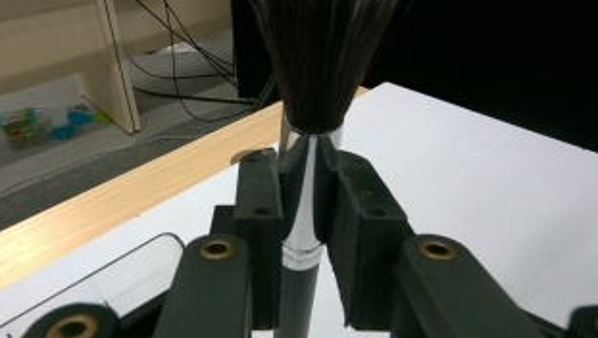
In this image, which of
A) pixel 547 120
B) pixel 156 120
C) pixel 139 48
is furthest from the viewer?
pixel 156 120

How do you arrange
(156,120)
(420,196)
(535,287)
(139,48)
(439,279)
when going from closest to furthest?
(439,279) → (535,287) → (420,196) → (139,48) → (156,120)

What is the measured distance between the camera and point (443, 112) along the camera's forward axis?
0.525 m

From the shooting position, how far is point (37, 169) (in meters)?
1.591

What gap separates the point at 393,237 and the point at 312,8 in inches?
1.72

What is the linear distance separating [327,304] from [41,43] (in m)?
1.498

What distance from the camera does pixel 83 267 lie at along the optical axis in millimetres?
325

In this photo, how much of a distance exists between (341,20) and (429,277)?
0.046 meters

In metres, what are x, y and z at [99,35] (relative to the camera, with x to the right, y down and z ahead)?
(-0.746, -0.499, 1.485)

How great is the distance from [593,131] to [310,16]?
1.024 meters

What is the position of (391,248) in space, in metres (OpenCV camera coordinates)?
(0.017, 0.015, 0.079)

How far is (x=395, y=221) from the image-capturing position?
0.077m

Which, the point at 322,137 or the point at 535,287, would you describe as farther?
the point at 535,287

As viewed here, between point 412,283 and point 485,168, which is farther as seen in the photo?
point 485,168

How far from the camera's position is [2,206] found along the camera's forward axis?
141.5cm

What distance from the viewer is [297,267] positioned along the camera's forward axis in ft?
0.367

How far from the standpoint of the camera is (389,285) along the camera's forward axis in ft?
0.268

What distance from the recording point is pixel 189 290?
0.197 ft

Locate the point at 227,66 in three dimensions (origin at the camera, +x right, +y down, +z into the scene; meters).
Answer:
(-0.367, -0.528, 2.106)

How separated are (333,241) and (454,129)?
0.435 metres

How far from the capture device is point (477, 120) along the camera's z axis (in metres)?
0.508

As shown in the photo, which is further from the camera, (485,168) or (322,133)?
(485,168)

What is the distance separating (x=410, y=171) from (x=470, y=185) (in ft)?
0.184
